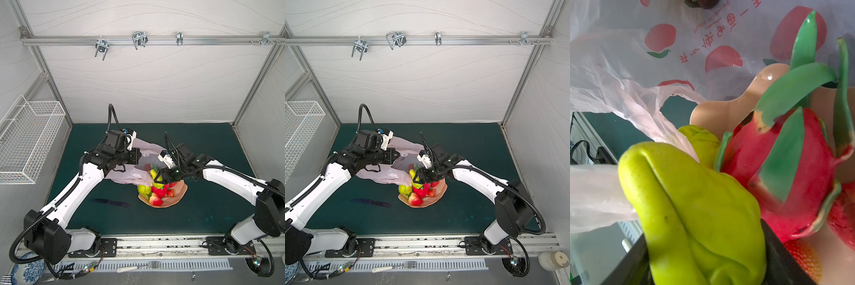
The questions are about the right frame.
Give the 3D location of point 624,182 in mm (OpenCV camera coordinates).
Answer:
(-40, 17, 71)

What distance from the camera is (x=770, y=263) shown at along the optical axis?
76 millimetres

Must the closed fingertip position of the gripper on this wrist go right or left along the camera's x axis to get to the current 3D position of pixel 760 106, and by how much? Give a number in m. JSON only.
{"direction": "right", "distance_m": 0.040}

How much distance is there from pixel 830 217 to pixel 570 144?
0.745 m

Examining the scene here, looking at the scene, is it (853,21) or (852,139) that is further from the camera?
(853,21)

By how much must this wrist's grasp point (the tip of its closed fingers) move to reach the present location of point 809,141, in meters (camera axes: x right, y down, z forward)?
(0.068, -0.049, 0.012)

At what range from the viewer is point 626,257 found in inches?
2.71

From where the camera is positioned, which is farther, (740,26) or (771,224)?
(740,26)

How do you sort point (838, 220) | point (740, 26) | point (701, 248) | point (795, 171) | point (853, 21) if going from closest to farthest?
point (701, 248) < point (795, 171) < point (838, 220) < point (853, 21) < point (740, 26)

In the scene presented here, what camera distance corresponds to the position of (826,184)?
0.110 meters

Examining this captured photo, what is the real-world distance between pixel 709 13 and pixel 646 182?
0.836 ft

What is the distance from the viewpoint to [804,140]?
10.6 centimetres

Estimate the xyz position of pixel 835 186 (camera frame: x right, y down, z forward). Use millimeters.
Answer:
(83, 28, 114)

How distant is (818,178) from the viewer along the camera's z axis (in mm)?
107

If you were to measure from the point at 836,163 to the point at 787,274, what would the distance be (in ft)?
0.266

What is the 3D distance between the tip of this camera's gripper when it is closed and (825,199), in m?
0.083

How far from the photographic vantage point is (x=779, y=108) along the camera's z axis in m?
0.107

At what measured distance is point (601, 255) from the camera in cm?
46.3

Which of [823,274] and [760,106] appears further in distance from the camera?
[823,274]

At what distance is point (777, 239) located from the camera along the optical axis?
82 millimetres

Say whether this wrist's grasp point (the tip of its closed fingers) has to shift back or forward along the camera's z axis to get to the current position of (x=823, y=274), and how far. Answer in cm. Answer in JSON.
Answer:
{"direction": "forward", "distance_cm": 4.4}

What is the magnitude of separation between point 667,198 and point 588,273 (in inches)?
28.08

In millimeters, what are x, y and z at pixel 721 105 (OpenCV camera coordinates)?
(10, -38, 173)

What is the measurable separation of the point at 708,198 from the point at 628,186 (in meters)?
0.037

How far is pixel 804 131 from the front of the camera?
4.19 inches

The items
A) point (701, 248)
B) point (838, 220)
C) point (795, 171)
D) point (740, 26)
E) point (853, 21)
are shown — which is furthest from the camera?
point (740, 26)

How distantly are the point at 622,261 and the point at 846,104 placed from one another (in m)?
0.160
